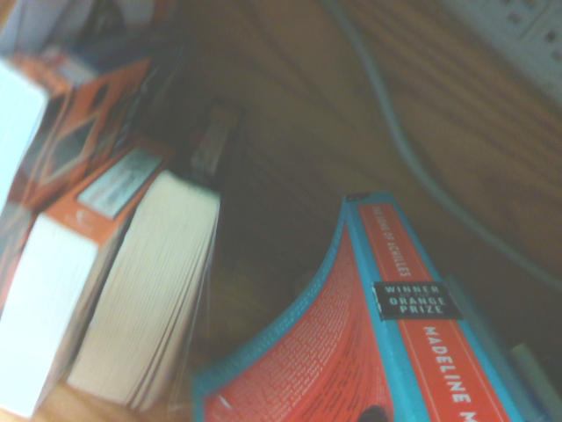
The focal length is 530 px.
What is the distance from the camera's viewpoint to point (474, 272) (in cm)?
46.2

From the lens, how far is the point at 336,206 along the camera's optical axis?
442 mm

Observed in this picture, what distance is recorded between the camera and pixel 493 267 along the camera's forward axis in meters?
0.46

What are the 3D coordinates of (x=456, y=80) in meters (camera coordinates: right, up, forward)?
(0.135, 0.097, 0.415)

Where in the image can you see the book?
[370,352]

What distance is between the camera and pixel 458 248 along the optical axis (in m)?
0.46

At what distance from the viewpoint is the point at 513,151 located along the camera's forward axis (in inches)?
17.00

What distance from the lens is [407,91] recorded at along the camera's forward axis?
41.7 cm

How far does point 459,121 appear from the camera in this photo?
424mm

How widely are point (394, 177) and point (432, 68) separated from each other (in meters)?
0.09

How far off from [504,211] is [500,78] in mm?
109

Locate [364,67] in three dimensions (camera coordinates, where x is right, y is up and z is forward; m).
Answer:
(0.063, 0.106, 0.410)

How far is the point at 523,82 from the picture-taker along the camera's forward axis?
414 mm

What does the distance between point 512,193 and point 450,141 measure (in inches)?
2.78

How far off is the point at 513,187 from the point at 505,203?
1.4cm
